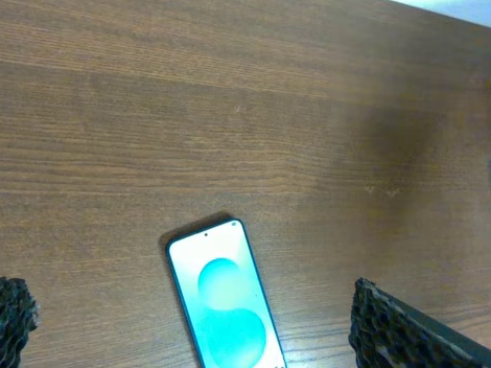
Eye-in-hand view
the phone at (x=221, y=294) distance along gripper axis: 15.2 cm
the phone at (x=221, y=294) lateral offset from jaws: 2.1 cm right
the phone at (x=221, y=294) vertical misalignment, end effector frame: 14.8 cm down
